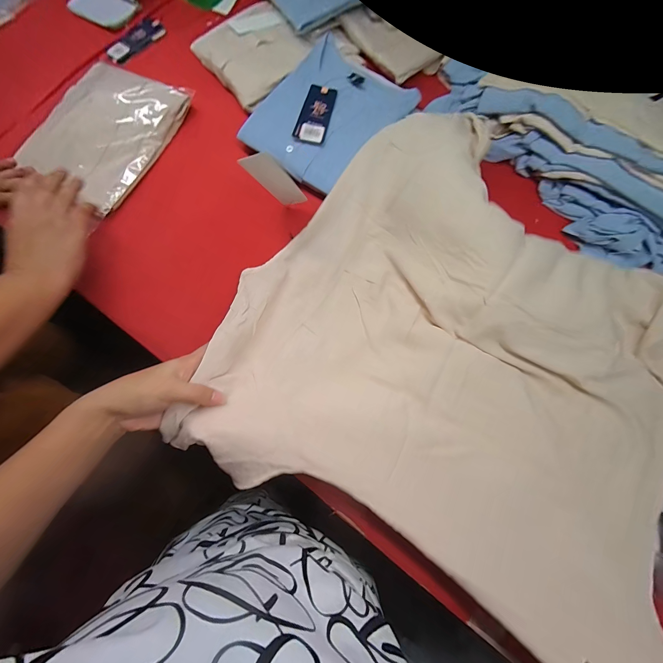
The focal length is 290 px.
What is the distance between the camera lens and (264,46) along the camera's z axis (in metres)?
0.536

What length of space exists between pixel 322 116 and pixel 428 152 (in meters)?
0.191

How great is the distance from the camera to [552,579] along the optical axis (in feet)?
1.041

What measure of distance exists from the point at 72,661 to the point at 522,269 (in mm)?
513

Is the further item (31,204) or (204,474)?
(204,474)

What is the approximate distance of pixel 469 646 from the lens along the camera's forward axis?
23.18 inches

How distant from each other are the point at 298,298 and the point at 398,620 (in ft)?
2.408

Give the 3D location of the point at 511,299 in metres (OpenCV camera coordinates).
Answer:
(0.238, -0.042, 0.386)

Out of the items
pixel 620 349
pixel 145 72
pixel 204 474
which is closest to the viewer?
pixel 620 349

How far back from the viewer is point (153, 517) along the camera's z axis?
87.8 centimetres

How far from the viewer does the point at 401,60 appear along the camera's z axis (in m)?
0.530

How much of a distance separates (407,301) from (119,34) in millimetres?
801

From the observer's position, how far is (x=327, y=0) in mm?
519

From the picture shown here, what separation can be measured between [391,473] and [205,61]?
0.770 meters

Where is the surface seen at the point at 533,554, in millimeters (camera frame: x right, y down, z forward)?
(229, 253, 330)

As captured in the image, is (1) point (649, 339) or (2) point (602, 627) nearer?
(2) point (602, 627)

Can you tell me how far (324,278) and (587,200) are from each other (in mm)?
432

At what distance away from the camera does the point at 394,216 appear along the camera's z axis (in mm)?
434

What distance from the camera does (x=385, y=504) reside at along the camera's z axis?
328 millimetres

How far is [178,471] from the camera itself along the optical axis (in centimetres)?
93.1

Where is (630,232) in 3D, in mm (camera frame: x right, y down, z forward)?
(448, -148, 437)

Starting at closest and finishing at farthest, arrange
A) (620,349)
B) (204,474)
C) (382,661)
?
(382,661)
(620,349)
(204,474)
